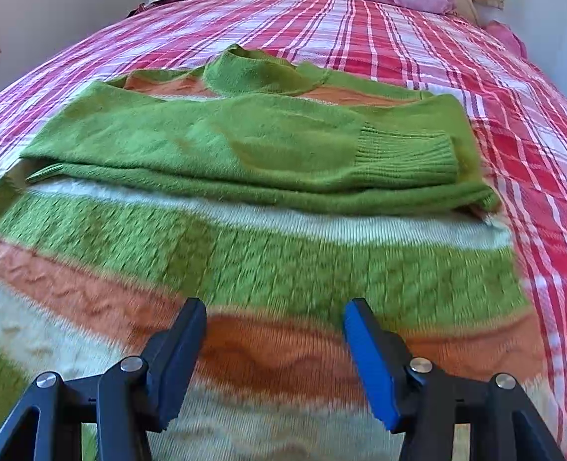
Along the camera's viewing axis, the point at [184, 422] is 9 cm out.
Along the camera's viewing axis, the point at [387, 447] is 8 cm out.
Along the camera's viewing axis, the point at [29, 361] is 9 cm out.
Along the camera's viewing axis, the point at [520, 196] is 18 cm out.
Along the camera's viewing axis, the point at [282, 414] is 9 cm out.
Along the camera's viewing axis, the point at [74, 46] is 67 cm out.
